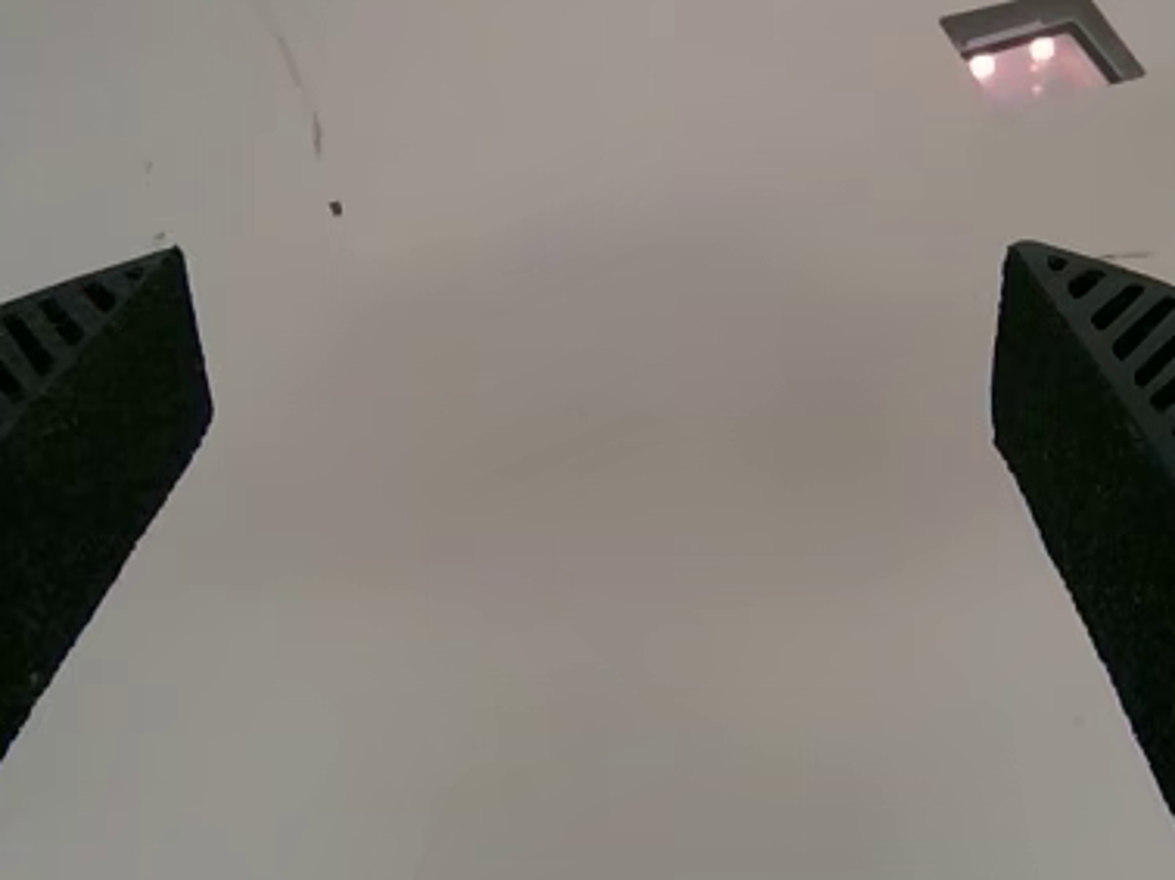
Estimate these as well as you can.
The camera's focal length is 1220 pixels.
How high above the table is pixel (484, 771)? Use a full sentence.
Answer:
Relative to the table, the height of pixel (484, 771) is 0.0 inches.
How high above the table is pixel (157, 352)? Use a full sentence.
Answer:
Measured up from the table, pixel (157, 352) is at 8.4 inches.
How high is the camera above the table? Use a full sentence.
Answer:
The lens's height over the table is 12.4 inches.
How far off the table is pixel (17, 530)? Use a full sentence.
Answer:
Pixel (17, 530) is 8.9 inches above the table.
